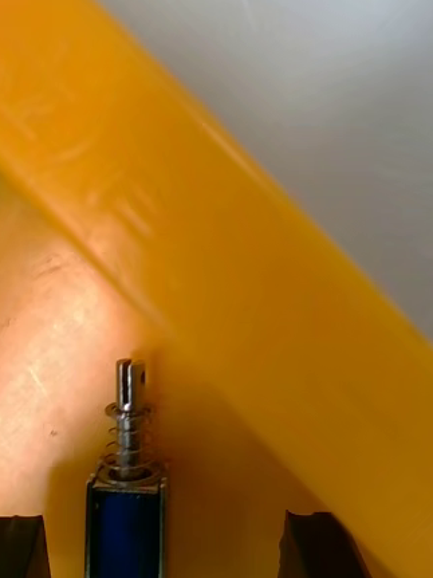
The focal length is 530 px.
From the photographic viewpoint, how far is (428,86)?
108 mm

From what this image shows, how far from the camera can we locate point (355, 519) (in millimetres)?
110

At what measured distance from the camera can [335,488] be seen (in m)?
0.110

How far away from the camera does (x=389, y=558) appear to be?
4.38 inches

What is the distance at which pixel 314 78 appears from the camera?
10.8cm

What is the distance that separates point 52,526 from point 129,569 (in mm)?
24

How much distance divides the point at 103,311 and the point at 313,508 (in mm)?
61

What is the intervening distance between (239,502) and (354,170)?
0.073 m

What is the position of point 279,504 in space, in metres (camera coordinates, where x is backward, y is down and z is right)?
(-0.113, 0.046, 0.013)

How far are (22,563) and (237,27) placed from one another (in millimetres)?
109

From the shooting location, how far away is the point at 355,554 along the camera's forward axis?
9.2 centimetres

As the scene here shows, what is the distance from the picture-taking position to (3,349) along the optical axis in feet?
0.365

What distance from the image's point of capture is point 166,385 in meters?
0.112

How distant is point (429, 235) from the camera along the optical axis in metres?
0.111

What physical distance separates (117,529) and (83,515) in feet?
0.059

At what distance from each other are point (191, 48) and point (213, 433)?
8.1cm

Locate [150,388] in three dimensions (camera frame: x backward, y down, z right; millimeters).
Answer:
(-112, 21, -14)

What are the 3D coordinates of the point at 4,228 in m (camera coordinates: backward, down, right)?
(-0.109, -0.013, -0.045)
